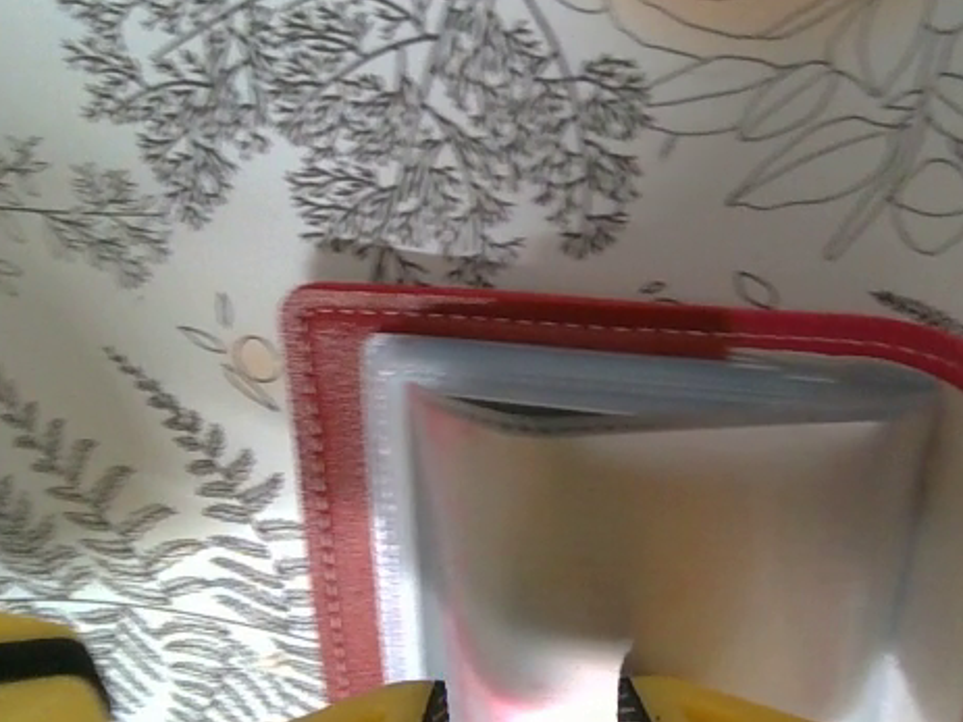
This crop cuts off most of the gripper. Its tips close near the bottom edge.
Operator question: is the holder near x=327, y=490 to the gripper's left in this view? -> Yes.
